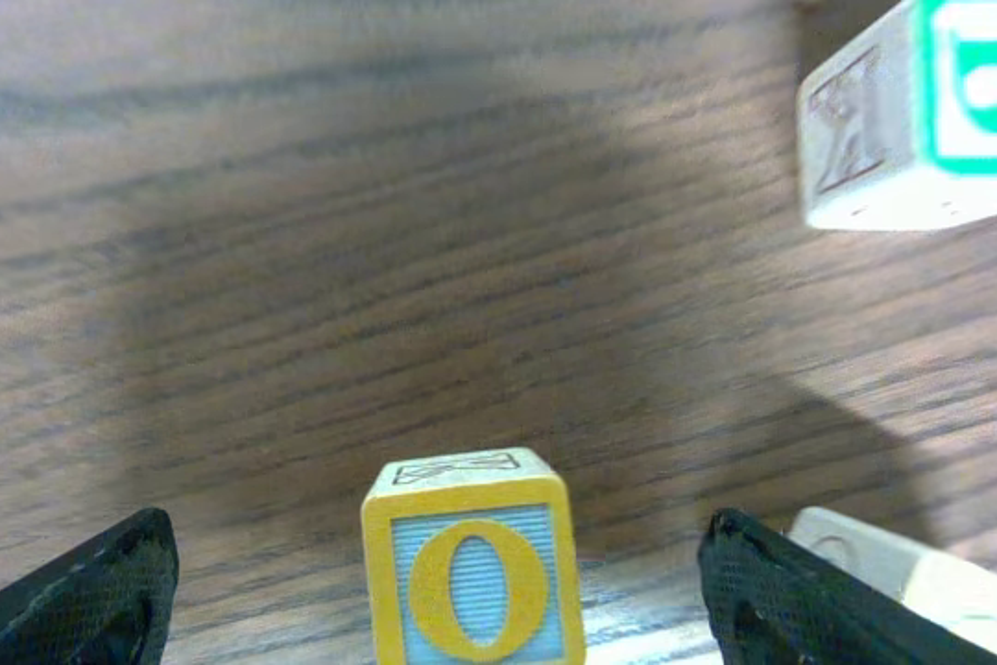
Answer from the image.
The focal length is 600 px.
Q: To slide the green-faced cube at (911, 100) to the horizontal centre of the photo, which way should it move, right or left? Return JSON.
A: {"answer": "left"}
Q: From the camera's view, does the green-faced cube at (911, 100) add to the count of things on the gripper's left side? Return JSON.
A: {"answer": "no"}
